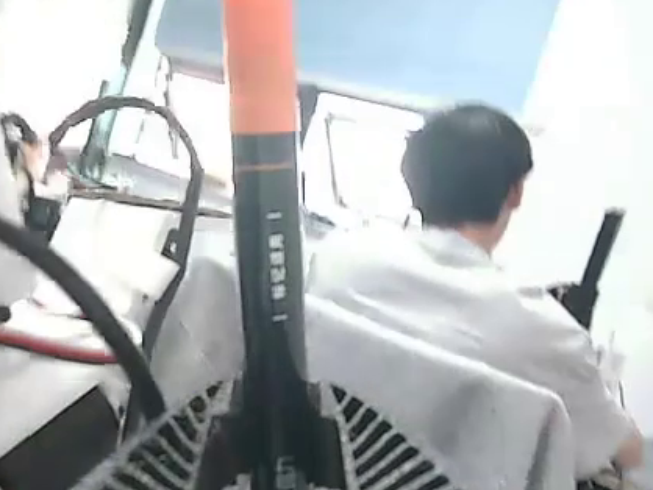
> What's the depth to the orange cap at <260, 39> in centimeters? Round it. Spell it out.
twelve centimetres
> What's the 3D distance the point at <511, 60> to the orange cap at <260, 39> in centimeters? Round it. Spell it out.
two hundred three centimetres
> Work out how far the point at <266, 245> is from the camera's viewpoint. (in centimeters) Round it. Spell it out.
twelve centimetres
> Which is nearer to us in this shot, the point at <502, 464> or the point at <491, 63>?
the point at <502, 464>
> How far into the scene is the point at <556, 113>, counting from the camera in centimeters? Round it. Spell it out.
one hundred ninety-four centimetres
